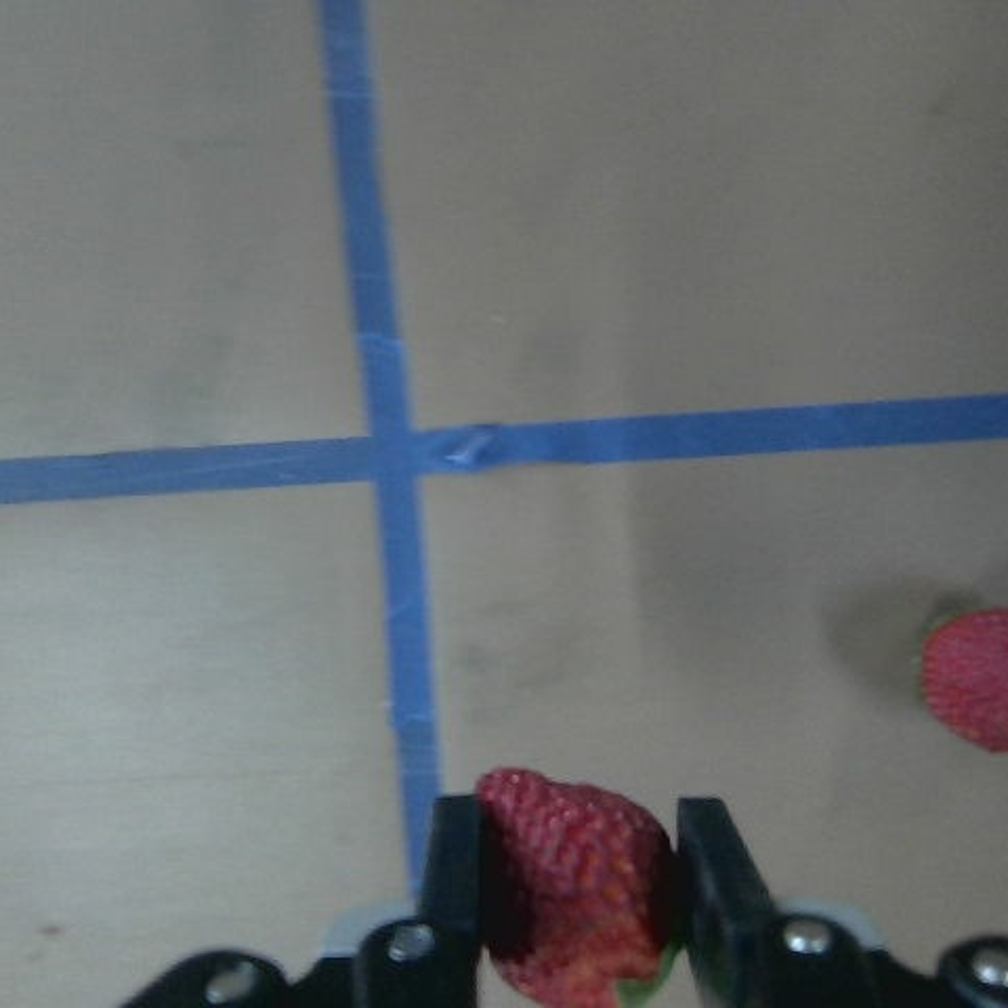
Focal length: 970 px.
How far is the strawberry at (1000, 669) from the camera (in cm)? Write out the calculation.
True size ≈ 2.9 cm
Endpoints: (1000, 610), (1000, 750)
Apparent size = 750 − 610 = 140 px
Depth = focal length × true size / apparent size = 970 × 2.9 / 140 = 20.1 cm
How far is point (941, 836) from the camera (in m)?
0.230
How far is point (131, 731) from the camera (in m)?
0.225
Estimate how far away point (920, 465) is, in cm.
21.7
